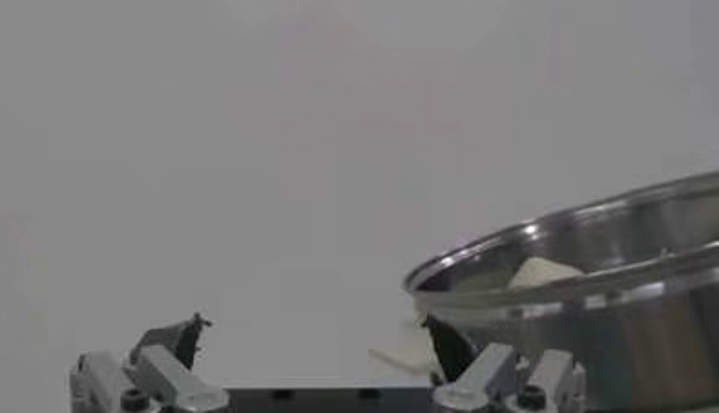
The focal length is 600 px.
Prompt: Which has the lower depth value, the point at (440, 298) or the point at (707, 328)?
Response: point at (707, 328)

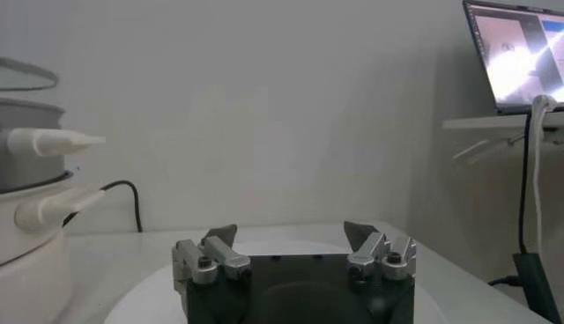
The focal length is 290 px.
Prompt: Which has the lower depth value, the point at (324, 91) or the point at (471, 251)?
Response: point at (324, 91)

